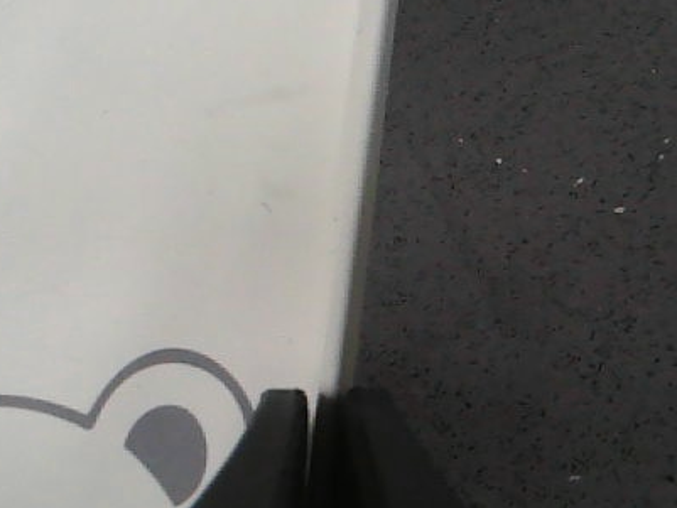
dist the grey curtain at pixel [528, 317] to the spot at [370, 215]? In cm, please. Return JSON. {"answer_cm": null}
Locate the cream-white tray with one point. Return JSON. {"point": [92, 169]}
ok so the spot at [205, 157] and the spot at [301, 429], which one is further away from the camera in this shot
Return JSON. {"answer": "spot at [205, 157]"}
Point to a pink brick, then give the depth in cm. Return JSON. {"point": null, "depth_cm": null}
What's the depth to the spot at [321, 5]? In cm, please. Return JSON. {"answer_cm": 16.0}
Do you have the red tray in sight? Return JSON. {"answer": false}
